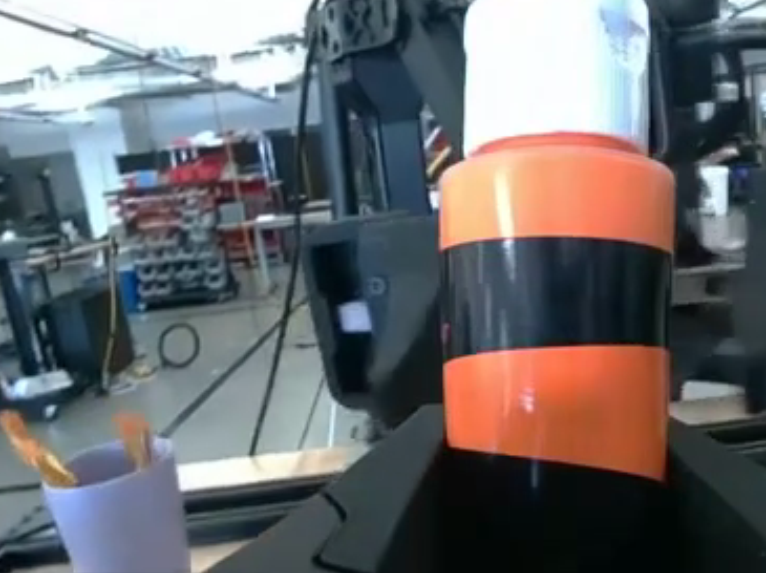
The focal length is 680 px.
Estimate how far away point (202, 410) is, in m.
3.435
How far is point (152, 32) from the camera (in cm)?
462.4
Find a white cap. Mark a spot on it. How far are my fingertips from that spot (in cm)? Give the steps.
Where the fingertips would meet: pixel (545, 438), depth ≈ 11.0 cm
White cap: pixel (557, 22), depth ≈ 8.8 cm
Ahead = object depth − fingertip depth = 8.8 − 11.0 = -2.2 cm
Right of the fingertips ≈ 0.0 cm
Down from the fingertips ≈ -5.7 cm
Straight-line distance = √(ahead² + right² + down²) = √((-2.2)² + 0.0² + (-5.7)²) = 6.1 cm
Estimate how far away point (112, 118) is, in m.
4.831
